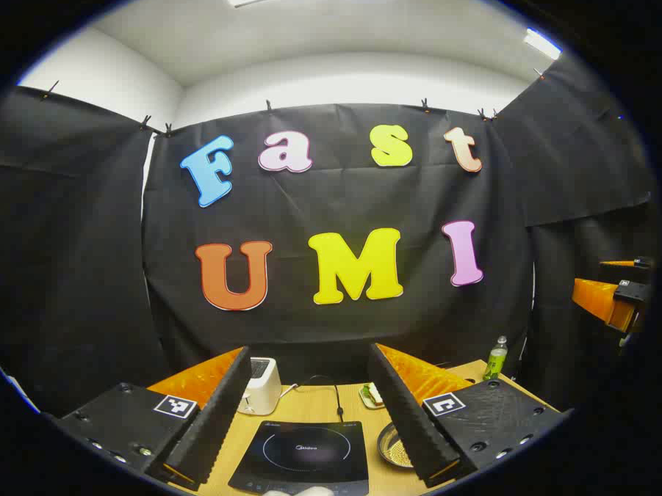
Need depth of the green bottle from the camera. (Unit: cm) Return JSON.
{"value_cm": 52.5}
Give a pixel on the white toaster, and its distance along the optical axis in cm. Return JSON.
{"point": [261, 384], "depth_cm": 52.6}
